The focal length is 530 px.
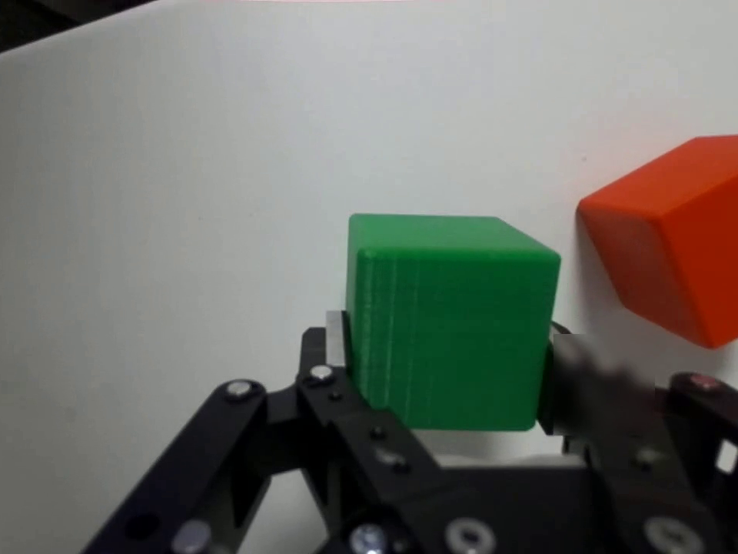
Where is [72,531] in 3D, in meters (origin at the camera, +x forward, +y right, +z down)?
(0.221, -0.130, 0.112)

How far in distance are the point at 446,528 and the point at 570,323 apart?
163 millimetres

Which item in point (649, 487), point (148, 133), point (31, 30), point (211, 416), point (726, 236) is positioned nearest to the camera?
point (649, 487)

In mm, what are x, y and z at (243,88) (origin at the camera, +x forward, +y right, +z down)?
(188, -46, -69)

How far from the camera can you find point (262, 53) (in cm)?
18.6

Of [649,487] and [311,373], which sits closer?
[649,487]

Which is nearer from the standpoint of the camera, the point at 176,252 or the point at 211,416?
the point at 211,416

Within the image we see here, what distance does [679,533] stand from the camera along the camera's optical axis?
0.073 metres

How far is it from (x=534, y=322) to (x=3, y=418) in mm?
212

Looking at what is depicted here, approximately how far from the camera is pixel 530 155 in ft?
0.664

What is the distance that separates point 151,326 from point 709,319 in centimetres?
19.3

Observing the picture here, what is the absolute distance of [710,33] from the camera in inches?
7.81

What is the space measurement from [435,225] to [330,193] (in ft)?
0.172

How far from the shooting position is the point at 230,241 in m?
0.200

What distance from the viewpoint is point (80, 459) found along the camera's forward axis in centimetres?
21.4

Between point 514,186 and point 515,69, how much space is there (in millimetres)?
42

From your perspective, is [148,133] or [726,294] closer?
[726,294]

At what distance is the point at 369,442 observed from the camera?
0.307 feet

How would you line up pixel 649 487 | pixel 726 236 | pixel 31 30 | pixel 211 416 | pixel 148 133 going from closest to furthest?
pixel 649 487 → pixel 211 416 → pixel 726 236 → pixel 148 133 → pixel 31 30

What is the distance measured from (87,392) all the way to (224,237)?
88 millimetres

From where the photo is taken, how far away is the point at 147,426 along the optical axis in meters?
0.214

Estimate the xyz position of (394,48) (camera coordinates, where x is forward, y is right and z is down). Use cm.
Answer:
(19.0, 0.9, -8.2)

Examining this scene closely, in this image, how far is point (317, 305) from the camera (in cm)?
20.8
